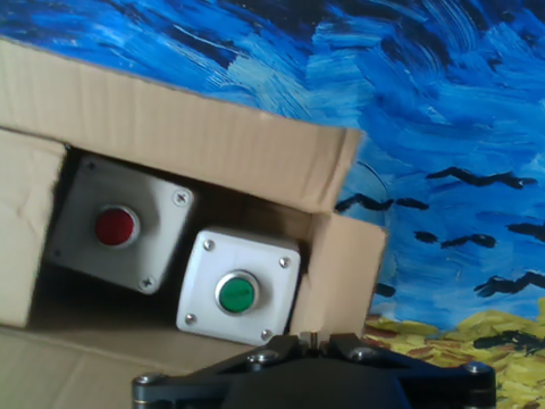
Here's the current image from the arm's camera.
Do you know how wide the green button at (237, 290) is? Probably around 2.3 centimetres.
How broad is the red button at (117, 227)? roughly 2.6 centimetres
